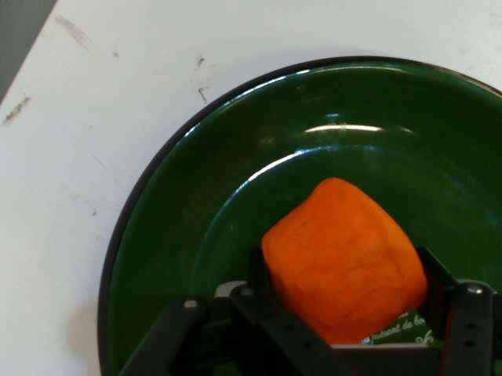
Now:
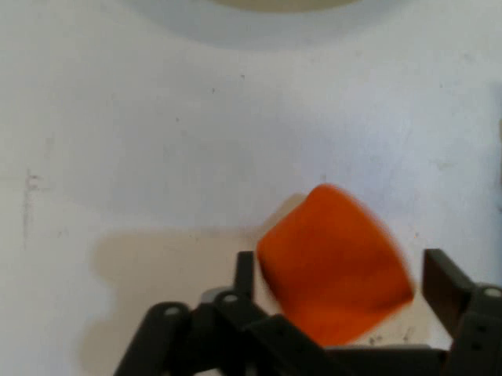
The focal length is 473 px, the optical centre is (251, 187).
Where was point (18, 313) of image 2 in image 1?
out of view
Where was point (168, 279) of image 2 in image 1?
out of view
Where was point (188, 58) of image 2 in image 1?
out of view
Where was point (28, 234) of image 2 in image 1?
out of view
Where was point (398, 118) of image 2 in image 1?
out of view
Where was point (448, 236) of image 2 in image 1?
out of view
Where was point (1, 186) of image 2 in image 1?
out of view
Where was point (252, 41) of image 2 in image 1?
out of view
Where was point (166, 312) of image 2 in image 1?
on the gripper
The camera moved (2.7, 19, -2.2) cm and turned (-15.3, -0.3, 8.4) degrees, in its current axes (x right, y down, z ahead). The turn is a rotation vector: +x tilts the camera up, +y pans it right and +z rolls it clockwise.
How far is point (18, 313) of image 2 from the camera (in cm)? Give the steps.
Match in image 1: out of view, so can't triangulate
Depth by eye: about 24.5 cm
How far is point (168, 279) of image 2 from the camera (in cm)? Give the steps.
Match in image 1: out of view, so can't triangulate
Depth by eye: about 24.1 cm
